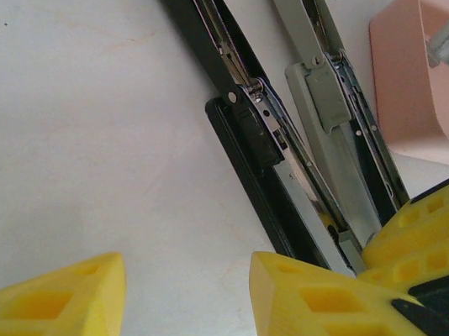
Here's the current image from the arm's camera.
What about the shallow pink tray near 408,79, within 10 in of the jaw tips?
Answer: yep
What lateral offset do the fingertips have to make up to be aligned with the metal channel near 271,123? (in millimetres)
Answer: 44 mm to the right
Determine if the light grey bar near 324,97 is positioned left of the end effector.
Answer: nope
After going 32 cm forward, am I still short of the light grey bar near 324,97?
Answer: nope
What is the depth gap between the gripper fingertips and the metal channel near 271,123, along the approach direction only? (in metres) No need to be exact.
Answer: around 0.09 m
